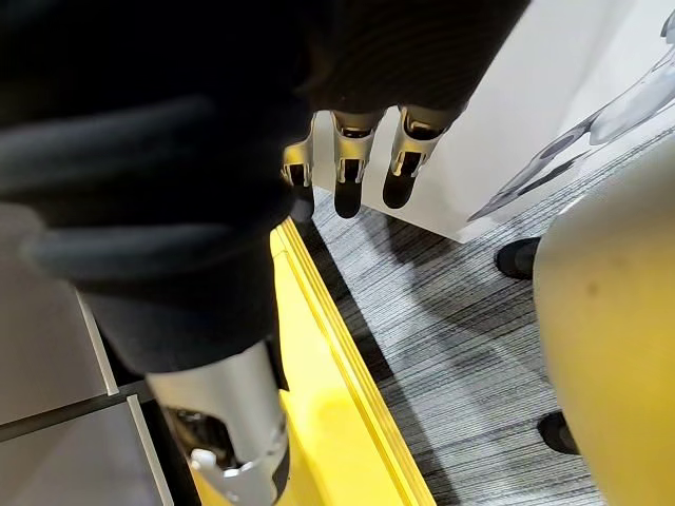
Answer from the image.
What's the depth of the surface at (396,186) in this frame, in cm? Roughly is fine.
around 15 cm
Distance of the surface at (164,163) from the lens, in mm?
around 45 mm
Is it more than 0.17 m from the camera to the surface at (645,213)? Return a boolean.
false
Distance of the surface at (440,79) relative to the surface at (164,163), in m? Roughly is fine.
around 0.06 m
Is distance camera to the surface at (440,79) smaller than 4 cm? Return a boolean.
false
